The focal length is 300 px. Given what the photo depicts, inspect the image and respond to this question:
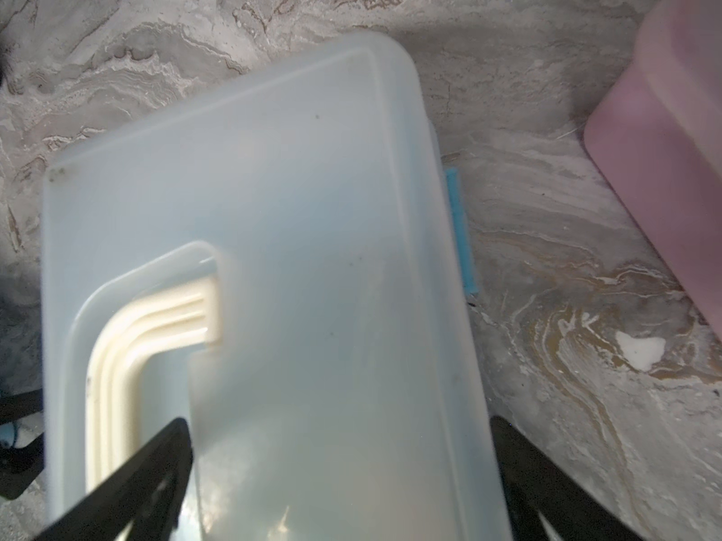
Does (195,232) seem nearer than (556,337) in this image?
Yes

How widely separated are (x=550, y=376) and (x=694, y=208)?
0.10 meters

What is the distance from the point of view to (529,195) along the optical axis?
18.5cm

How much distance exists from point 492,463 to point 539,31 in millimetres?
223

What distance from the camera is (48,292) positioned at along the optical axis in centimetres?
10.3

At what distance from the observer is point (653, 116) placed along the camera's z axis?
12.7cm

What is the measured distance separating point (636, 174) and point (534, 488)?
146 mm

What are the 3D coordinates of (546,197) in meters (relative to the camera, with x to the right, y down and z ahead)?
(0.107, -0.040, 0.183)

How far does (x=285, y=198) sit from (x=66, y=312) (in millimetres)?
87

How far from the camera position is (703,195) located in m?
0.12

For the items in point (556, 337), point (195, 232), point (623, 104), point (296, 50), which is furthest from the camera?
point (296, 50)

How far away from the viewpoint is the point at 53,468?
106 millimetres

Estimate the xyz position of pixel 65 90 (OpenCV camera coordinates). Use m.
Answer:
(-0.300, -0.170, 0.287)

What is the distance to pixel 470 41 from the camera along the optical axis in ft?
0.65

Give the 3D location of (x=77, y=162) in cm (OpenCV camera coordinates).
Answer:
(-10.8, -3.8, 10.8)

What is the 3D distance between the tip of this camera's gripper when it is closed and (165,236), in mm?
86

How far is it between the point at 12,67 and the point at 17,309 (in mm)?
258

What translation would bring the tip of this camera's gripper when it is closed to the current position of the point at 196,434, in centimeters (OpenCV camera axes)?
(-5.0, 0.2, 0.4)

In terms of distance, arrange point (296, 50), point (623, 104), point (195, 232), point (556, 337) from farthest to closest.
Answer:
point (296, 50) > point (556, 337) > point (623, 104) > point (195, 232)

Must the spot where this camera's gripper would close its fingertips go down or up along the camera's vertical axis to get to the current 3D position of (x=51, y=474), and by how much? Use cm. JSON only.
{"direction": "down", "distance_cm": 2.3}

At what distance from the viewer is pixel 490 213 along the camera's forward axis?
0.19 meters

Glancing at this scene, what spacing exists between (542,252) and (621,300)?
44 mm

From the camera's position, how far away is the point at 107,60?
0.27 meters

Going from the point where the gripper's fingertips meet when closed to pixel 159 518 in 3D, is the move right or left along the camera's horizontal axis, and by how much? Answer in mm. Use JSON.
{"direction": "left", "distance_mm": 47}

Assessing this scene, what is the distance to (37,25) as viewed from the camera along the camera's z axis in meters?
0.30

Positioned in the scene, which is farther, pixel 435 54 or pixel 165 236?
pixel 435 54

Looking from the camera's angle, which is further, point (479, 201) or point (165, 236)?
point (479, 201)
